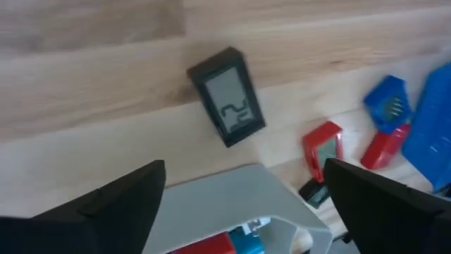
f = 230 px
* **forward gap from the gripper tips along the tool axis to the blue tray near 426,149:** 16cm
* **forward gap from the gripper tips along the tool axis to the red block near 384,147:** 15cm
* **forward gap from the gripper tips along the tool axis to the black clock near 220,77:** 5cm
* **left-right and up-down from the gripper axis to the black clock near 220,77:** left: 1cm, up: 4cm
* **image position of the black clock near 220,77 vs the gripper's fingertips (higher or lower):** higher
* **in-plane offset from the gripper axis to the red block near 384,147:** right: 18cm, down: 6cm
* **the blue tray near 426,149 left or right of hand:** right
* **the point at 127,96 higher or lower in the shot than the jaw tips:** higher
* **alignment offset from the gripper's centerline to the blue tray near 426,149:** right: 24cm, down: 6cm
